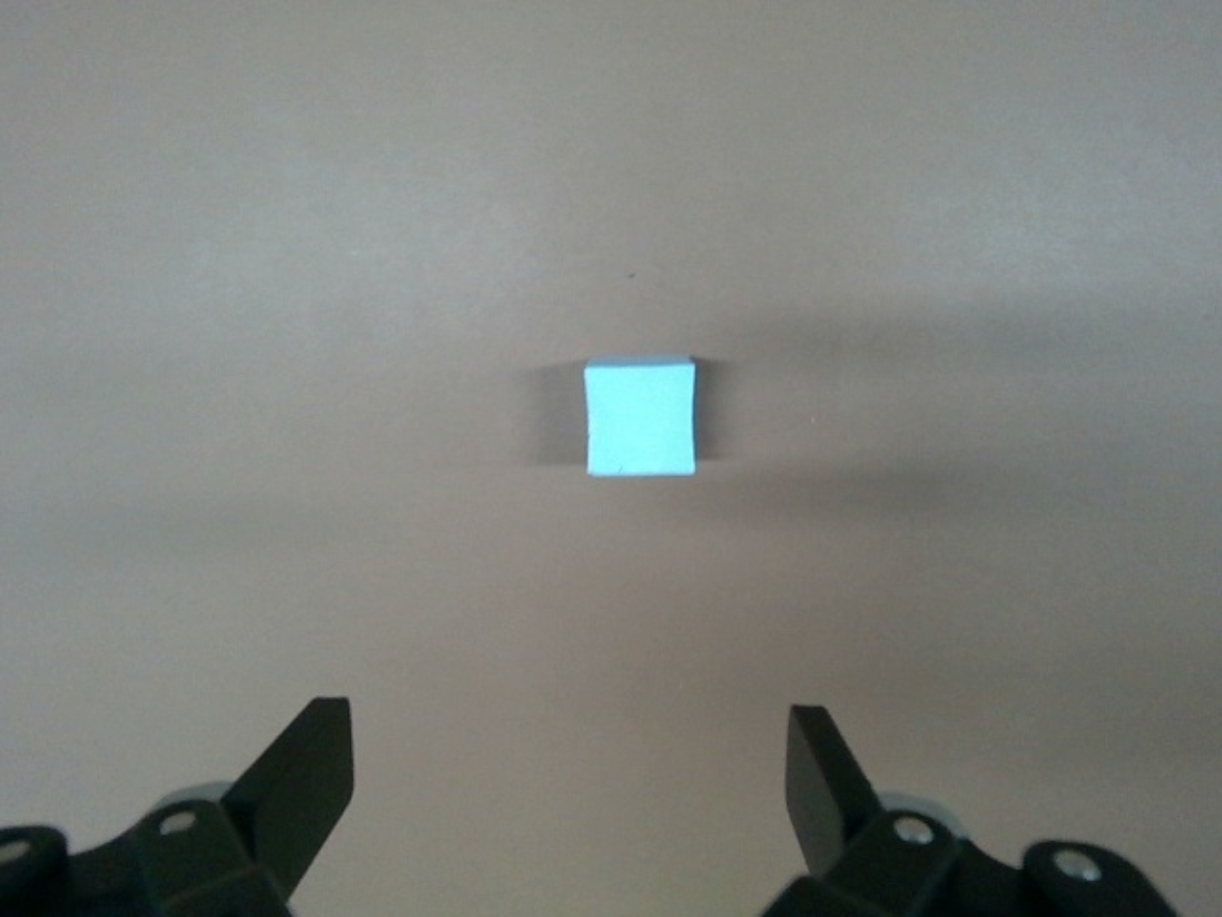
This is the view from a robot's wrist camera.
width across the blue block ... 0.055 metres
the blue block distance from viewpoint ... 0.396 metres
